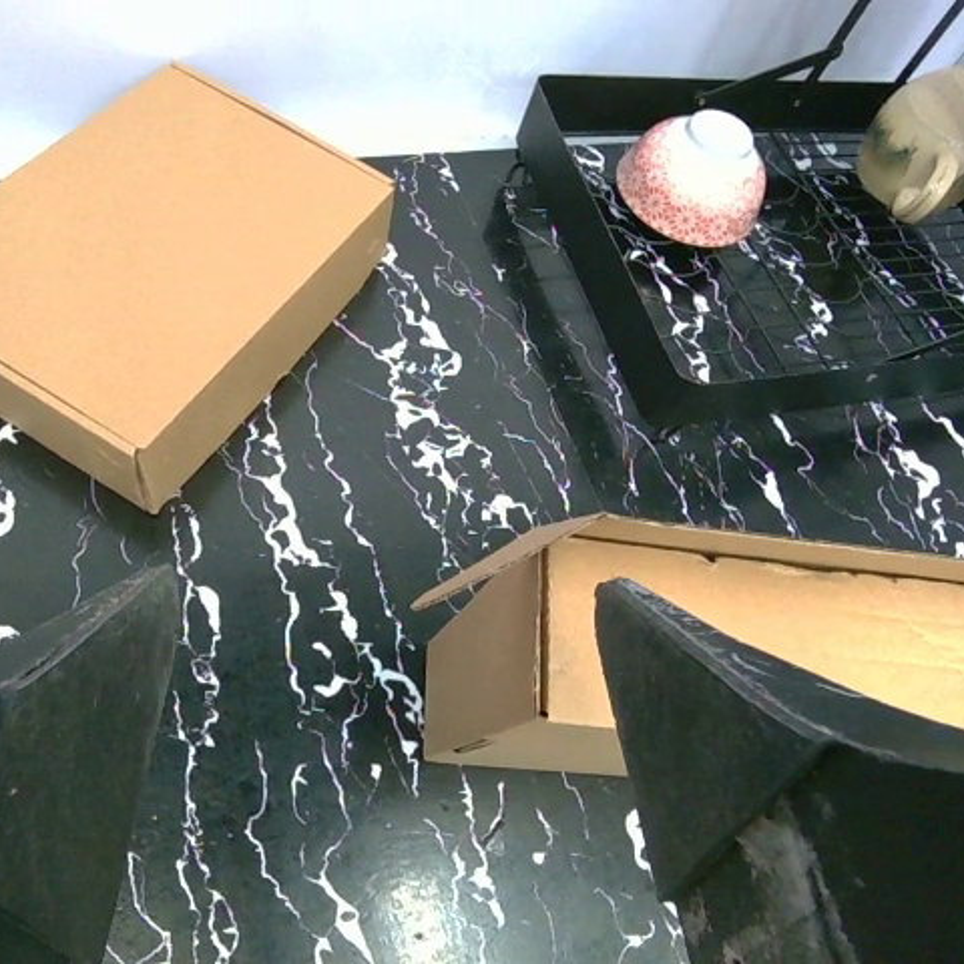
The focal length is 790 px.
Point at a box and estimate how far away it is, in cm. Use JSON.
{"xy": [119, 300], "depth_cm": 42.7}
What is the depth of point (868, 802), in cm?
6.9
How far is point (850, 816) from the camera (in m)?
0.07
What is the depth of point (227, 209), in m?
0.47
